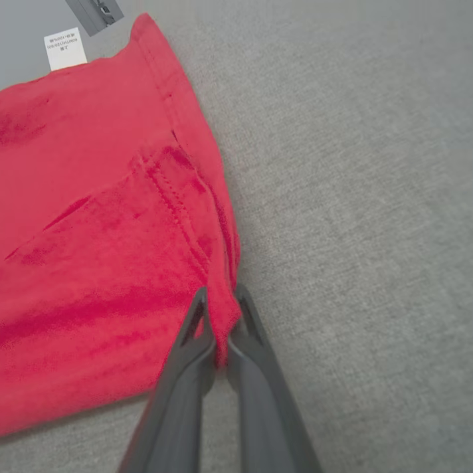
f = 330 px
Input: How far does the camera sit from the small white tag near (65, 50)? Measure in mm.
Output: 231 mm.
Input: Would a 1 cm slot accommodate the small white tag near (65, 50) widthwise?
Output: No.
